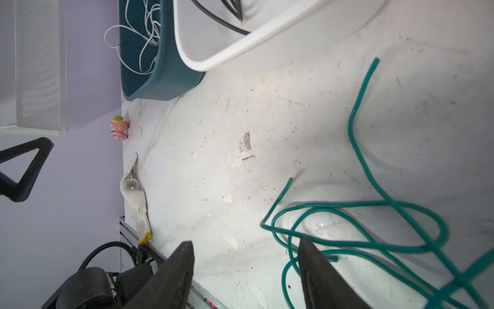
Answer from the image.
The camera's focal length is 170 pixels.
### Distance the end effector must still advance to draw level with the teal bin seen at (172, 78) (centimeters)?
Approx. 16.0 centimeters

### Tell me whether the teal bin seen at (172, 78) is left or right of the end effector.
Left

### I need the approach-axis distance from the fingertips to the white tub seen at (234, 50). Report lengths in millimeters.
Approx. 57 millimeters

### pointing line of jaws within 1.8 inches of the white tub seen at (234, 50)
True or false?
False

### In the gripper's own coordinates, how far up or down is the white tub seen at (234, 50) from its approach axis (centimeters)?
Up: 9.0 centimeters

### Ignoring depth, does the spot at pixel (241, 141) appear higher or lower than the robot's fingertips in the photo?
Higher

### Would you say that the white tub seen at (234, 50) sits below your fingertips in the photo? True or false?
False

